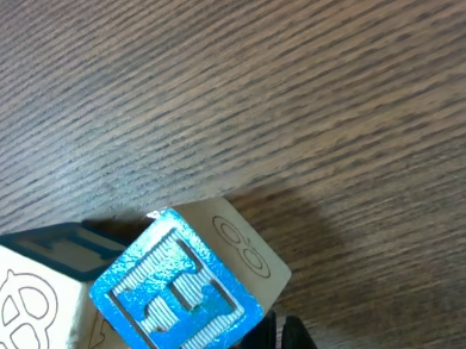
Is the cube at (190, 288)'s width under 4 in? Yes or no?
yes
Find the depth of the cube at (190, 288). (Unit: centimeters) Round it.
8 cm
